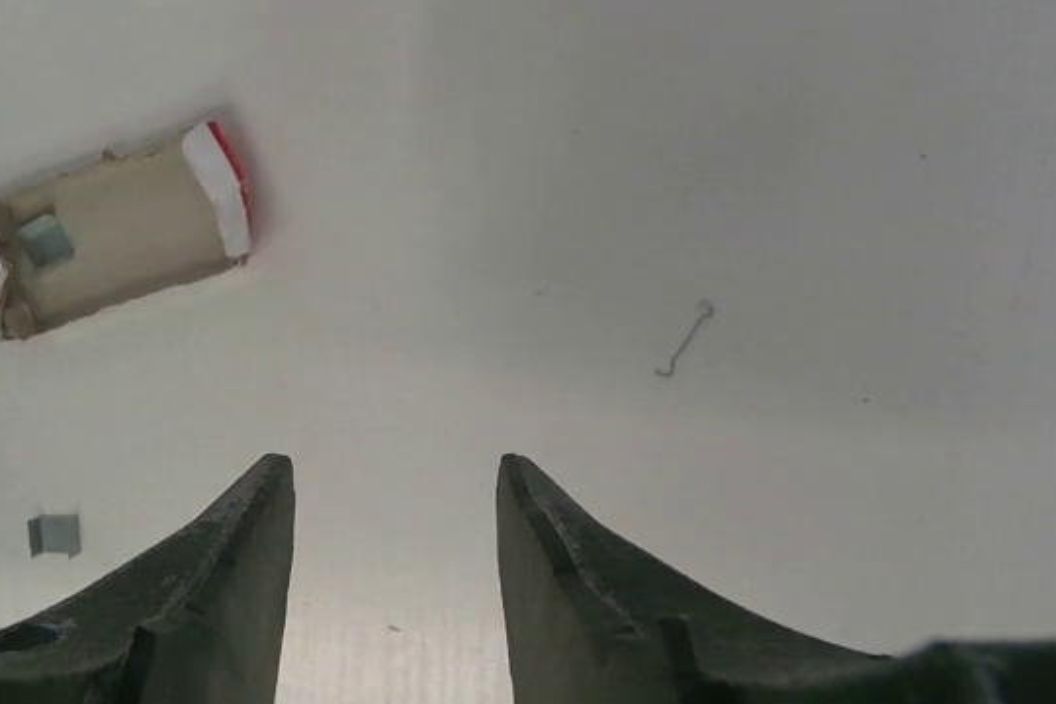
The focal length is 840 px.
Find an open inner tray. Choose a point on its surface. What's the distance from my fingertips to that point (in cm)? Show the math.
Where the fingertips would meet: at (393, 471), depth ≈ 14.9 cm
Open inner tray: at (116, 237), depth ≈ 22.6 cm
Ahead = object depth − fingertip depth = 22.6 − 14.9 = 7.7 cm
Right of the fingertips ≈ -7.6 cm
Down from the fingertips ≈ -5.4 cm
Distance = √(ahead² + right² + down²) = √(7.7² + (-7.6)² + (-5.4)²) = 12.1 cm
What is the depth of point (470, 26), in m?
0.20
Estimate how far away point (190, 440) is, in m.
0.23
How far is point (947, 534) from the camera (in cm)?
19.0
